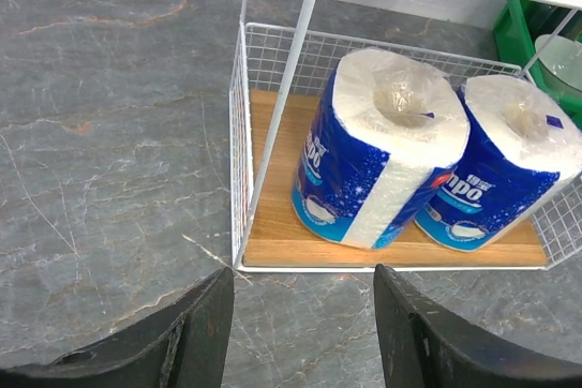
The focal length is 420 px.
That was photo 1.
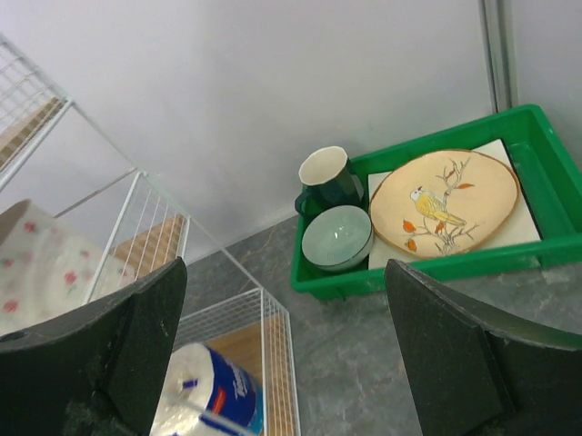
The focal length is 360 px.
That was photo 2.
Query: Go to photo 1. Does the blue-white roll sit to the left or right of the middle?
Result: right
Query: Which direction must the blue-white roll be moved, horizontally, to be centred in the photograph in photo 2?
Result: right
